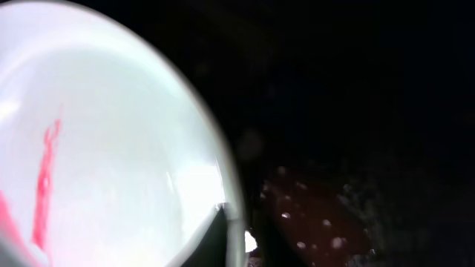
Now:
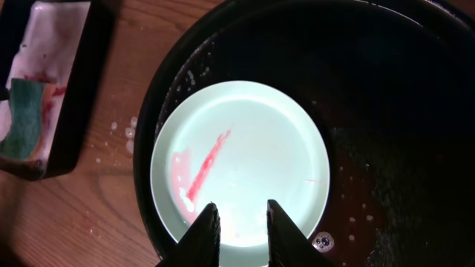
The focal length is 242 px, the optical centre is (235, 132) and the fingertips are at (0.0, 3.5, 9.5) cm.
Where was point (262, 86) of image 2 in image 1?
[90, 14]
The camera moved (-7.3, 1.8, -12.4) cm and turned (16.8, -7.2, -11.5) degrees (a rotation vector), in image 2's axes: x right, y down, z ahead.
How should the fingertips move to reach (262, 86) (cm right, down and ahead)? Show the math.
Match in image 1: (90, 14)
Lens distortion: small
Corrected for the turn = (90, 14) rotated by (-16.8, 7.2, 11.5) degrees = (156, 77)
Disparity in x = 156 - 262 = -106 px
Pixels from centre = 156 - 235 = -79 px
Depth = (focal length · move right - pixels from centre · move ahead) / disparity = (242 · (-7.3) - (-79) · (-12.4)) / (-106) = (-1766.6 - 979.6) / (-106) = -2746.2 / (-106) = 25.9 cm
Right of the camera = (x - centre x) · depth / focal length = (262 - 235) · 25.9 / 242 = 2.9 cm
Down from the camera = (y - centre y) · depth / focal length = (86 - 132) · 25.9 / 242 = -4.9 cm
From the fingertips = (right, down, depth) - fingertips = (2.9, -4.9, 25.9) - (0.0, 3.5, 9.5) = (2.9, -8.4, 16.4) cm
Between the fingers? no
